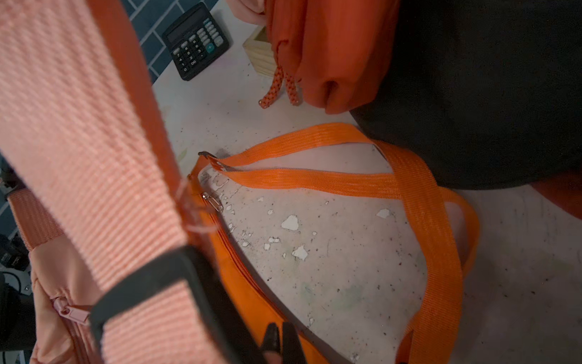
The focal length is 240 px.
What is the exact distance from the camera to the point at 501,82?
4.92 inches

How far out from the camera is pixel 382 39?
0.472 feet

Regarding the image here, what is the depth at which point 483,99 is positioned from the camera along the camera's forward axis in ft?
0.449

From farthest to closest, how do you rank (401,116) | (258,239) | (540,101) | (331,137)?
(331,137) → (258,239) → (401,116) → (540,101)

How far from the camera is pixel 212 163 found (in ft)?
1.152

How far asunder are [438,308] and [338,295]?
0.085 m

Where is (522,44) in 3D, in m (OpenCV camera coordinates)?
(0.095, -0.053, 0.109)

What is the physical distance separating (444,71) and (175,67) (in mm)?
518

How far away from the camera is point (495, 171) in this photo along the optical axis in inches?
6.48

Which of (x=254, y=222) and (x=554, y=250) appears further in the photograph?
(x=254, y=222)

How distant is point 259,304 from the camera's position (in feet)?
0.800

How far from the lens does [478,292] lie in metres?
0.202

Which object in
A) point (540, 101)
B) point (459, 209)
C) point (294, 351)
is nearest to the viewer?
point (294, 351)

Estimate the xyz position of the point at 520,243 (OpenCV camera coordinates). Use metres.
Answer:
(0.188, 0.047, 0.208)

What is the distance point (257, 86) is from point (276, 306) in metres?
0.327

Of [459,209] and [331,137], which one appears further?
[331,137]

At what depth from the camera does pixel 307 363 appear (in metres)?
0.073

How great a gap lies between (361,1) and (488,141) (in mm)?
108

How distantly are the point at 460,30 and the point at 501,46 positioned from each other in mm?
19

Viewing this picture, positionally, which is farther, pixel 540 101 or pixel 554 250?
pixel 554 250

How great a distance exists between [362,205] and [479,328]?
130mm

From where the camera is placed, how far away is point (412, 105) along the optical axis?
0.181 m

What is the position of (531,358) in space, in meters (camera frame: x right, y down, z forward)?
(0.169, 0.117, 0.176)
